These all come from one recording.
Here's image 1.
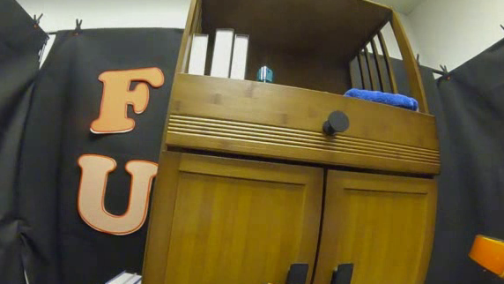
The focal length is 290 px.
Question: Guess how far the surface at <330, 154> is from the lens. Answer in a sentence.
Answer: The camera sees the surface at <330, 154> at a depth of 464 mm.

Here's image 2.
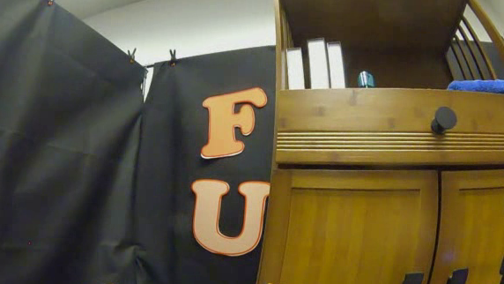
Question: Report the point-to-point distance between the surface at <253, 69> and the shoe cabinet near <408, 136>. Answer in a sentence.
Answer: The surface at <253, 69> and the shoe cabinet near <408, 136> are 827 mm apart.

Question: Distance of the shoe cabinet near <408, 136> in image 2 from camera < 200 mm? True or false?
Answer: false

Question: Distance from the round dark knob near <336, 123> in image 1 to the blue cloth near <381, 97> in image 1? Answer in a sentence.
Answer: Measured in 3D, the distance from the blue cloth near <381, 97> in image 1 to the round dark knob near <336, 123> in image 1 is 193 mm.

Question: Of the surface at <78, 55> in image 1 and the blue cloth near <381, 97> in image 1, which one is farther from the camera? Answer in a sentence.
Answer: Of the blue cloth near <381, 97> in image 1 and the surface at <78, 55> in image 1, the more remote from the camera is the surface at <78, 55> in image 1.

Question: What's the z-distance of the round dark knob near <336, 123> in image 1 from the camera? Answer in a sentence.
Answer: The distance from the camera to the round dark knob near <336, 123> in image 1 is 449 mm.

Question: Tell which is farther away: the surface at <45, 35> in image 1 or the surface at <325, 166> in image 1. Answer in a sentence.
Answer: Out of the surface at <45, 35> in image 1 and the surface at <325, 166> in image 1, the one further from the camera is the surface at <45, 35> in image 1.

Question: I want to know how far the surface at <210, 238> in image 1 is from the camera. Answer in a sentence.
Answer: From where the picture was taken, the surface at <210, 238> in image 1 is about 402 mm away.

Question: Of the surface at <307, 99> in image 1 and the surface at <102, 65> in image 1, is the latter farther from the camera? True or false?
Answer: true

